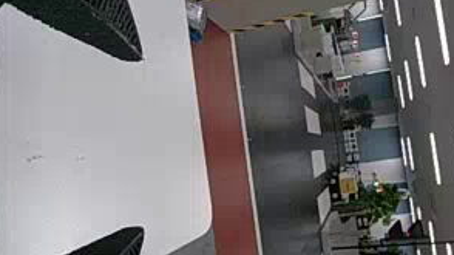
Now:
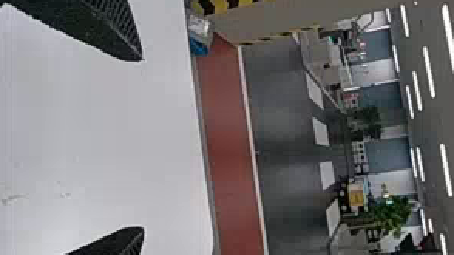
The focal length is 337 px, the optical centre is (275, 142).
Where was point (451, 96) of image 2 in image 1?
[442, 86]
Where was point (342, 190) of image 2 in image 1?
[333, 178]
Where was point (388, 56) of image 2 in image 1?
[380, 45]
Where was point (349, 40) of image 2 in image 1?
[342, 29]
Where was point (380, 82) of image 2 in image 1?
[372, 71]
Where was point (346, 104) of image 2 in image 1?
[338, 93]
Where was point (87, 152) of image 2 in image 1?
[100, 125]
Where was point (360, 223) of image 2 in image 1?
[350, 210]
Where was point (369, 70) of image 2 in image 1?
[362, 59]
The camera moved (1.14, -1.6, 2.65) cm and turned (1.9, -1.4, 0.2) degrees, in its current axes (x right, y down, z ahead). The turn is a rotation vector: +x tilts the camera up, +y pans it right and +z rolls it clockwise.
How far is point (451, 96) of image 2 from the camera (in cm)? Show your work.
Match in image 1: (442, 86)
Lens distortion: small
Corrected for the turn = (442, 86) rotated by (-1.9, 1.4, -0.2) degrees = (451, 96)
Shift in x = 451 - 451 = 0 px, too small to triangulate
Estimated depth ≈ 665.6 cm
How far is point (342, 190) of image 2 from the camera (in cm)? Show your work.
Match in image 1: (333, 178)
Lens distortion: small
Corrected for the turn = (333, 178) rotated by (-1.9, 1.4, -0.2) degrees = (342, 189)
Shift in y = 189 - 190 = -1 px, too small to triangulate
Estimated depth ≈ 914.4 cm
